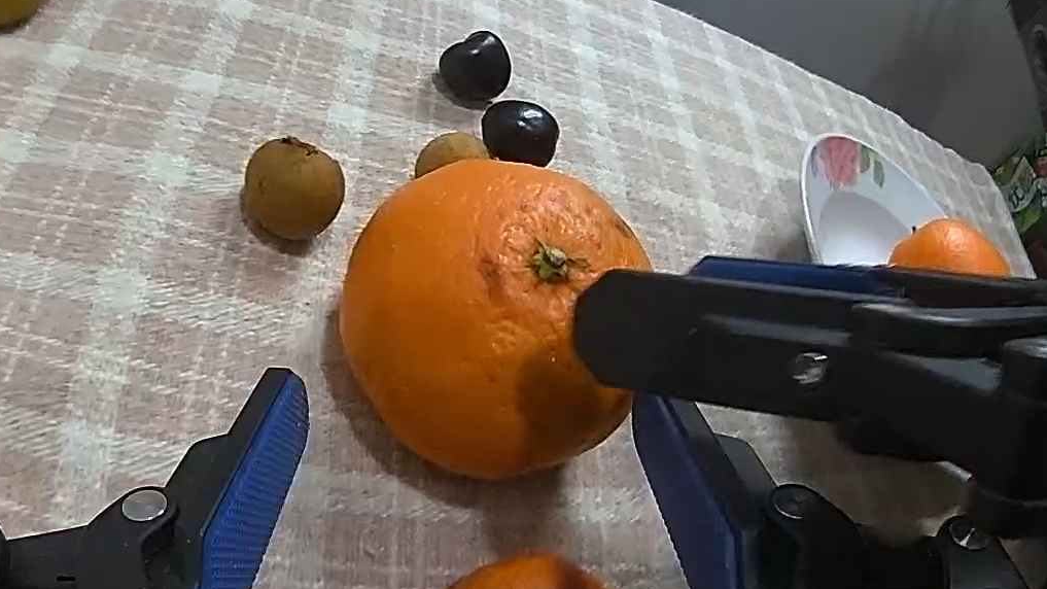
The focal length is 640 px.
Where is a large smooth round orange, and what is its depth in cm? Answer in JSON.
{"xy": [468, 272], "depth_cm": 12.0}
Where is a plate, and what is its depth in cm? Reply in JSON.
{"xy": [863, 203], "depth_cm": 27.8}
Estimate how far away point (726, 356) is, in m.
0.080
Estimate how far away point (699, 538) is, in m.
0.075
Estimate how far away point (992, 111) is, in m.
0.662
